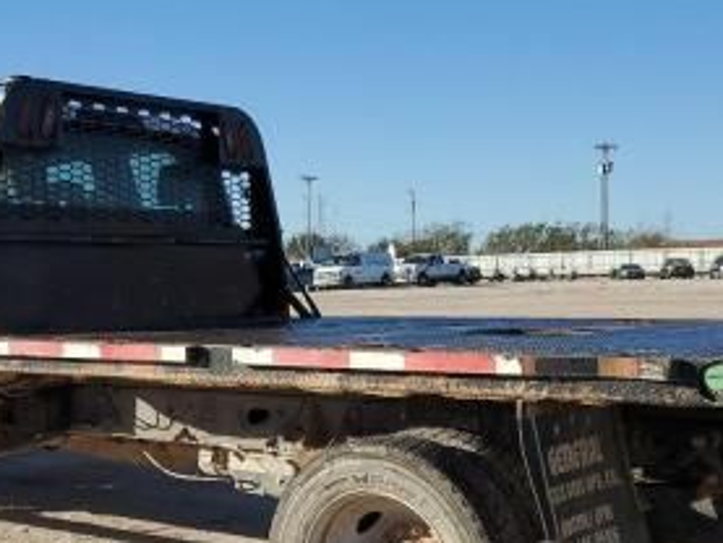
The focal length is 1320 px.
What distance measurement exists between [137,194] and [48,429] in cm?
149

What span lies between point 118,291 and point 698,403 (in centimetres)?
369

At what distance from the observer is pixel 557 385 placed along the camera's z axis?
3.87 m

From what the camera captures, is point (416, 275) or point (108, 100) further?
point (416, 275)

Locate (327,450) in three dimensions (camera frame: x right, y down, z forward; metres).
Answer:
(-0.12, 0.63, 4.57)

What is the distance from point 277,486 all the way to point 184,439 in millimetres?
519

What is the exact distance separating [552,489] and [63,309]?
123 inches

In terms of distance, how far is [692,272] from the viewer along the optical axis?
7349 centimetres

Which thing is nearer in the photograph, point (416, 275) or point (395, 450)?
point (395, 450)

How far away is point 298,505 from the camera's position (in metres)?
4.42

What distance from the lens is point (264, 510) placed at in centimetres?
778

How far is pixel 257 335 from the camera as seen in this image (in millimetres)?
5719

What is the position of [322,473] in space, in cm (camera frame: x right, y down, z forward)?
(-13, 68, 437)

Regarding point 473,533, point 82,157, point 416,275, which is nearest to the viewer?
point 473,533

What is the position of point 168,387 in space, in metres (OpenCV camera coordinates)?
(-0.79, 0.47, 5.30)

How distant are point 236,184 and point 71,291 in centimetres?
150

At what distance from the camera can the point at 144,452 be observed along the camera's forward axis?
224 inches

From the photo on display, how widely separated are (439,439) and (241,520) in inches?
134

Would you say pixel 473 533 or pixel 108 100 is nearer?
pixel 473 533

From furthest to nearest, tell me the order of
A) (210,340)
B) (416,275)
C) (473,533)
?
(416,275), (210,340), (473,533)

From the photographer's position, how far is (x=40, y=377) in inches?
222

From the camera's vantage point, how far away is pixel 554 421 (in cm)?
403

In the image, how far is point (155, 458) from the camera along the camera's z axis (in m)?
5.63
